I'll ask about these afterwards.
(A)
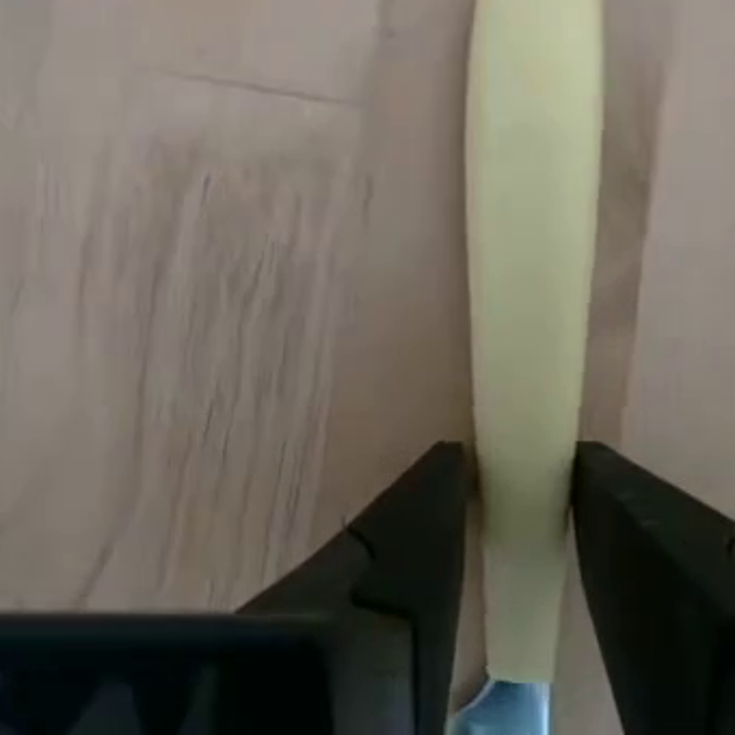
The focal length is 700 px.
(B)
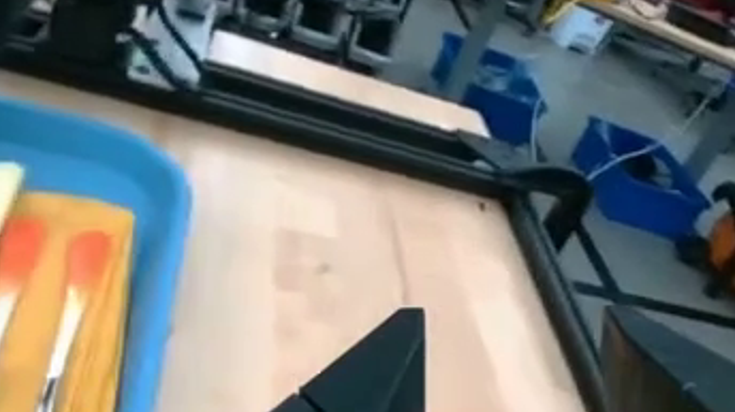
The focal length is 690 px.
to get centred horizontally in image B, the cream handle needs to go right.
